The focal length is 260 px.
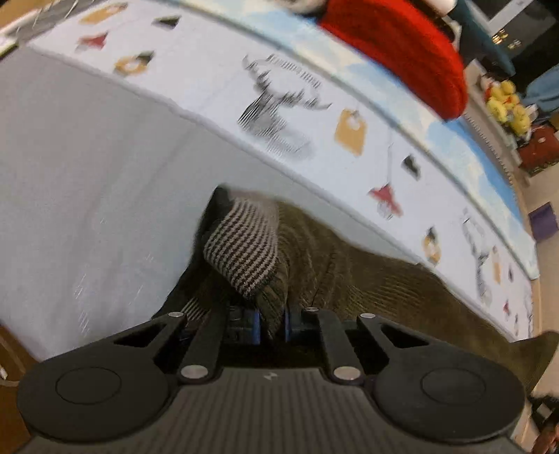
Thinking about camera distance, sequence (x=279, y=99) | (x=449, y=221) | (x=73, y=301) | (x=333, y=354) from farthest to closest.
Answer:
(x=449, y=221), (x=279, y=99), (x=73, y=301), (x=333, y=354)

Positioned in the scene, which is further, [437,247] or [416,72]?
[416,72]

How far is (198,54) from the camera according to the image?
372 mm

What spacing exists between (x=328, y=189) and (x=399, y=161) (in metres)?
0.243

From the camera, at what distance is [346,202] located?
0.375 meters

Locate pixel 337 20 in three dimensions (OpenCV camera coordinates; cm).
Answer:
(19.7, -64.9, 57.2)

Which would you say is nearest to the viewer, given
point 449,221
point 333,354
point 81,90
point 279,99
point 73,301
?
point 333,354

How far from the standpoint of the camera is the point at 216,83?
1.182ft

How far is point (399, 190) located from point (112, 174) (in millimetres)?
469

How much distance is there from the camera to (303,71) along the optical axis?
46.8 cm

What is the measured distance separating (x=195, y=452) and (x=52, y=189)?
1.007ft

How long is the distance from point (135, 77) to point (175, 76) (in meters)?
0.066

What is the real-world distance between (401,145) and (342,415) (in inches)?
23.91

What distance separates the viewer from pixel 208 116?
330 mm

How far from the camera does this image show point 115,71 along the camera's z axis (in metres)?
0.294

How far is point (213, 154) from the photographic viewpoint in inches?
12.28

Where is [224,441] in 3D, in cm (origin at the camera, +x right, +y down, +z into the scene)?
(-0.9, 4.0, 3.8)

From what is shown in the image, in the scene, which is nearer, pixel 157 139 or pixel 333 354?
pixel 333 354

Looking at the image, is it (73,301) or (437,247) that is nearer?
(73,301)

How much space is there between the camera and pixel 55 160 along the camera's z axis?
0.221 meters

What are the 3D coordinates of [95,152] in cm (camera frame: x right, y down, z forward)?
(-21.1, -9.7, 24.7)

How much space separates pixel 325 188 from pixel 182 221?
0.678 feet

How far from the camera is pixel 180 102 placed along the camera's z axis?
32.0cm
